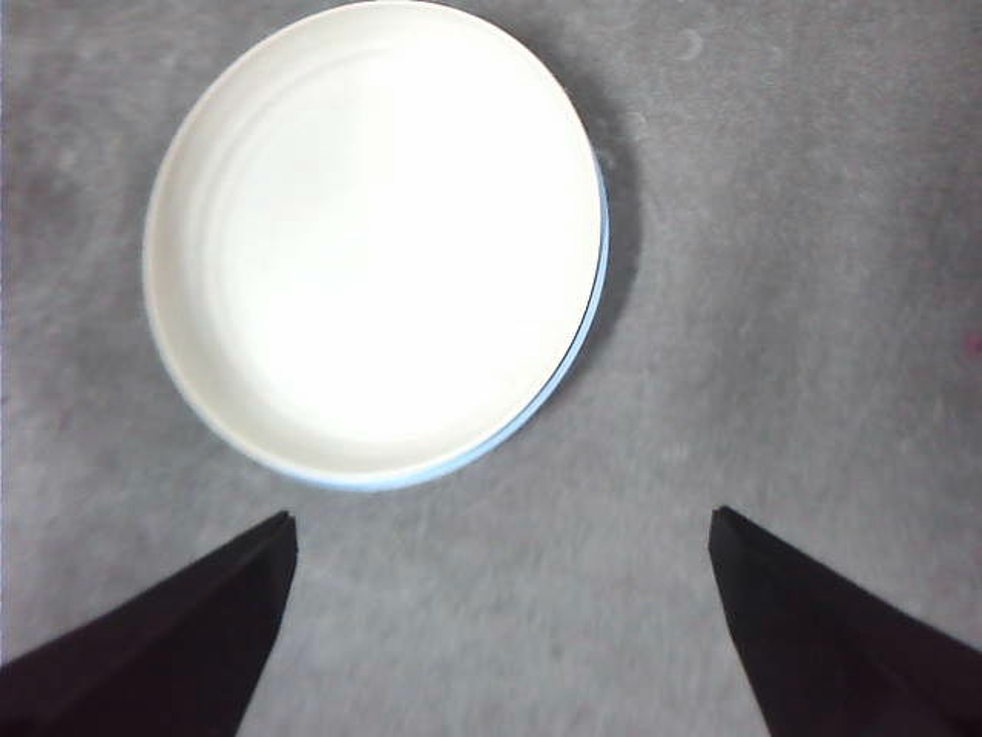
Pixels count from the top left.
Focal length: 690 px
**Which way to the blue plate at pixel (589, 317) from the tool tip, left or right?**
right

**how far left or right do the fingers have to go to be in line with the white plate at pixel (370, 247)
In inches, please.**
2.4 to the left

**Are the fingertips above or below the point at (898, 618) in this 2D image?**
above

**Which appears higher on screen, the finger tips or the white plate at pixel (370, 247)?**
the white plate at pixel (370, 247)

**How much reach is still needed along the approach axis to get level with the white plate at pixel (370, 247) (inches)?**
8.4

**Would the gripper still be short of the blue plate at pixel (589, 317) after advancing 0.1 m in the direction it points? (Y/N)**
Y

